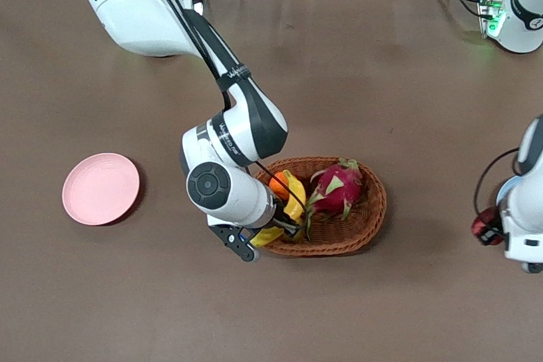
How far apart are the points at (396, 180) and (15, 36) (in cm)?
122.2
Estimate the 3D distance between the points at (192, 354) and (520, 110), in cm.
104.9
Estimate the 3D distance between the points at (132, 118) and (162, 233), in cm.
35.9
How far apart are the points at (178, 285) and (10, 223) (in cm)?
47.9
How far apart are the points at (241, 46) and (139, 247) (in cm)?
64.1
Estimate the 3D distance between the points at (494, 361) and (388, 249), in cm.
34.5
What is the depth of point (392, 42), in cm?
128.8
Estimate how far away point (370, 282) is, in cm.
105.7
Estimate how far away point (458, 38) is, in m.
1.308
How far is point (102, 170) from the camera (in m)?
1.163
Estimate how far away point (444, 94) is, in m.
1.232
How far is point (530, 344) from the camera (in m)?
0.999
